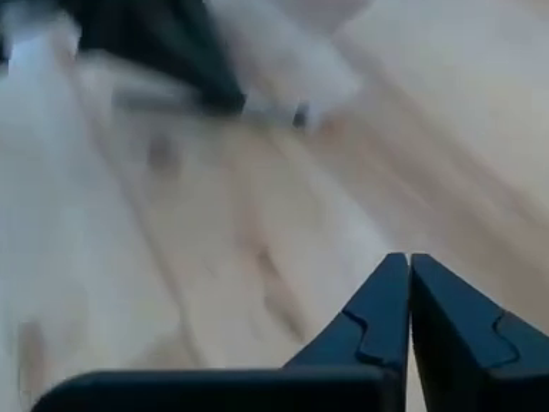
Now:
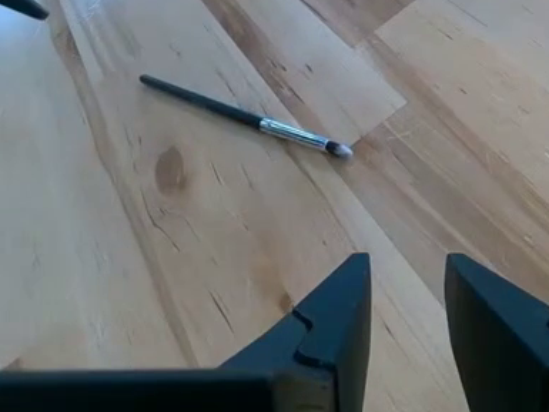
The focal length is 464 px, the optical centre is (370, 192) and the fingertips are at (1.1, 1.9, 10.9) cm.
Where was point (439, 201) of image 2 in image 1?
[393, 163]
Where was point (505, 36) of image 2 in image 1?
[447, 29]
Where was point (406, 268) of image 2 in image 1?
[363, 216]
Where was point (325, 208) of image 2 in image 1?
[295, 175]
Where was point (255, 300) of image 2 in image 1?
[238, 253]
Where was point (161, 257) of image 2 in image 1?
[156, 228]
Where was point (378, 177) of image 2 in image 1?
[340, 146]
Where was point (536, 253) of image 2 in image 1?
[471, 201]
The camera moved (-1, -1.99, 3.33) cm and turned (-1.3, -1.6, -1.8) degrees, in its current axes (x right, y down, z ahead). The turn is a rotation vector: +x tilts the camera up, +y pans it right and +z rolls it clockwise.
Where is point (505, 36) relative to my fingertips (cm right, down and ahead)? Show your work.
In image 1: (447, 29)
Lens distortion: small
Corrected for the turn = (447, 29) rotated by (1.3, 1.6, 1.8) degrees = (466, 19)
Disparity in x = 466 - 505 = -39 px
Pixels from centre = 466 - 370 = 96 px
Depth = (focal length · move right - pixels from centre · move ahead) / disparity = (464 · (-1) - 96 · 3.33) / (-39) = (-464 - 319.68) / (-39) = -783.68 / (-39) = 20.1 cm
Right of the camera = (x - centre x) · depth / focal length = (505 - 370) · 20.1 / 464 = 5.8 cm
Down from the camera = (y - centre y) · depth / focal length = (36 - 192) · 20.1 / 464 = -6.8 cm
Offset = (right, down, depth) - fingertips = (5.8, -6.8, 20.1) - (1.1, 1.9, 10.9) = (4.7, -8.7, 9.2) cm
Between the fingers? no
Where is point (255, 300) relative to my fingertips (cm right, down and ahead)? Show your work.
In image 1: (238, 253)
Lens distortion: small
Corrected for the turn = (238, 253) rotated by (1.3, 1.6, 1.8) degrees = (251, 238)
Disparity in y = 238 - 300 = -62 px
Pixels from centre = 238 - 192 = 46 px
Depth = (focal length · move down - pixels from centre · move ahead) / disparity = (464 · (-1.99) - 46 · 3.33) / (-62) = (-923.36 - 153.18) / (-62) = -1076.54 / (-62) = 17.4 cm
Right of the camera = (x - centre x) · depth / focal length = (255 - 370) · 17.4 / 464 = -4.3 cm
Down from the camera = (y - centre y) · depth / focal length = (300 - 192) · 17.4 / 464 = 4.0 cm
Offset = (right, down, depth) - fingertips = (-4.3, 4.0, 17.4) - (1.1, 1.9, 10.9) = (-5.4, 2.1, 6.5) cm
Between the fingers? no
